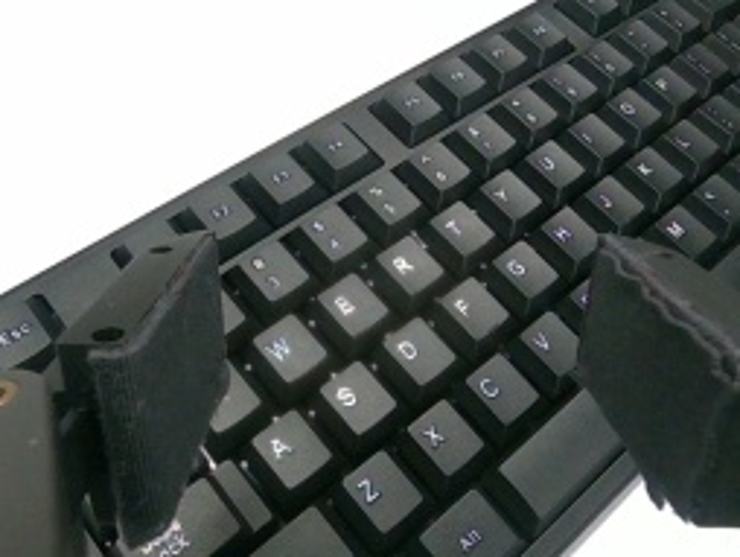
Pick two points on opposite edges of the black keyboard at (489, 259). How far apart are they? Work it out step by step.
Real size ≈ 13.2 cm
Opposite edges: (390, 81), (619, 491)
Size in pixels = sqrt((619 - 390)^2 + (491 - 81)^2) = 470 px
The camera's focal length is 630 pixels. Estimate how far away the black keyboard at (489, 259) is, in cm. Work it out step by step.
Distance from the camera = focal length * real size / size in pixels = 630 * 13.2 / 470 = 17.7 cm
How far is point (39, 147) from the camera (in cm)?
19.0
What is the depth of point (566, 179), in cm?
17.8
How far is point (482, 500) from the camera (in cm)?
13.7
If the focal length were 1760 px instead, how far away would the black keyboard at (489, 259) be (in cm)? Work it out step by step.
Distance from the camera = focal length * real size / size in pixels = 1760 * 13.2 / 470 = 49.4 cm
